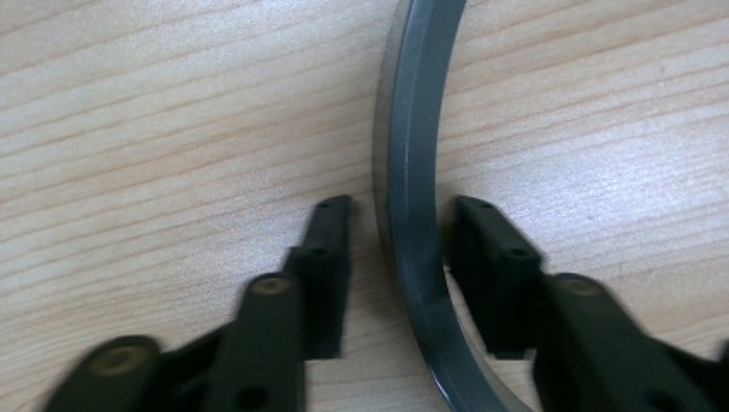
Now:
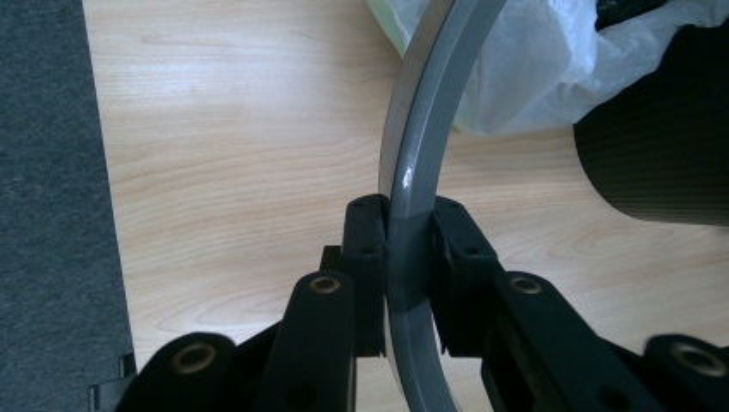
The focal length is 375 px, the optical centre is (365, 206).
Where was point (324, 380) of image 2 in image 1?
on the gripper
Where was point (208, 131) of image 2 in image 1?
out of view
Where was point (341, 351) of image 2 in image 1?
on the gripper
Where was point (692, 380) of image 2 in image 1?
on the gripper
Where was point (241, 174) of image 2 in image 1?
[25, 61]
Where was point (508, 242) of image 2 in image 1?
out of view
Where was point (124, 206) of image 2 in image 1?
out of view
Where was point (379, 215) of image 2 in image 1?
on the gripper
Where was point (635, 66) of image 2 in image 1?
out of view
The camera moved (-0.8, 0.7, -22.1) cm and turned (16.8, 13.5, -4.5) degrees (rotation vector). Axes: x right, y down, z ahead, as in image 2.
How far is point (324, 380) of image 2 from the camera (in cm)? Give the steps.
In image 1: it moves with the camera, so can't triangulate
Depth ~ 5.2 cm
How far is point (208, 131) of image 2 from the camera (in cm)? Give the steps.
In image 1: out of view, so can't triangulate
Depth ~ 29.9 cm
